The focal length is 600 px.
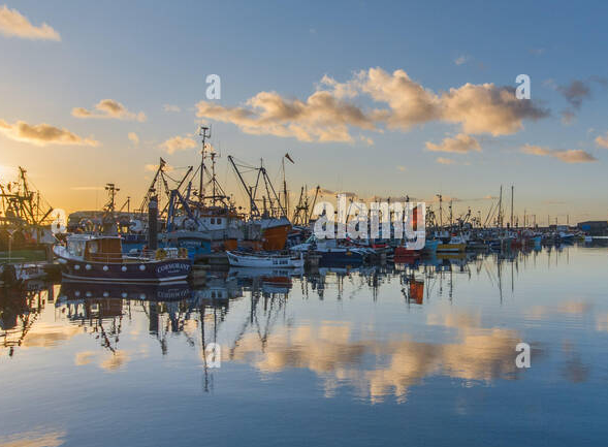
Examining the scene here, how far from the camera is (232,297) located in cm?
4241

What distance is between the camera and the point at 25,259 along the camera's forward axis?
2561 inches

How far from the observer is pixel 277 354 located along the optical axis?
2134cm

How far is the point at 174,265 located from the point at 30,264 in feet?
49.2

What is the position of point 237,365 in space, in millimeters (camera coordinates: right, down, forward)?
(-2041, 4641, 19446)

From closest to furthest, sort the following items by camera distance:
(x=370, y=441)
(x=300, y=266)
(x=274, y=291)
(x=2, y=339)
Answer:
(x=370, y=441) < (x=2, y=339) < (x=274, y=291) < (x=300, y=266)

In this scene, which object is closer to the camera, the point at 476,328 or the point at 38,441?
the point at 38,441

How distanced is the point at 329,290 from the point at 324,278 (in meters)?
13.5

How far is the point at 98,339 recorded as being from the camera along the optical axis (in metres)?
25.6

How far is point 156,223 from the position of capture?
7486 centimetres

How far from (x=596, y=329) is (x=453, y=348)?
26.3 feet

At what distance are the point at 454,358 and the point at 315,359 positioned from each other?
471cm

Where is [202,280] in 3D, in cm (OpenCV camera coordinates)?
(-952, 576, 5989)

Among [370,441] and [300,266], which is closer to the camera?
[370,441]

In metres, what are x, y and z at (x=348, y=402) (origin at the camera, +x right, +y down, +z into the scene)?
(1.14, 4.45, 14.58)

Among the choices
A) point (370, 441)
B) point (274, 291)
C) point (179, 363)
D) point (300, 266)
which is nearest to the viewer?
point (370, 441)

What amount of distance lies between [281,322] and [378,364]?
37.9 ft

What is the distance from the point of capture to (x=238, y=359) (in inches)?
807

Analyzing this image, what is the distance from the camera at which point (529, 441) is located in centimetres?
1126

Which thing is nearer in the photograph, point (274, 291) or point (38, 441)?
point (38, 441)

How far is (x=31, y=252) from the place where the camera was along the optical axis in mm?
72954

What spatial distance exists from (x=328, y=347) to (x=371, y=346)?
161 centimetres

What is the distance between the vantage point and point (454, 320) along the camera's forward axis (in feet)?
96.0
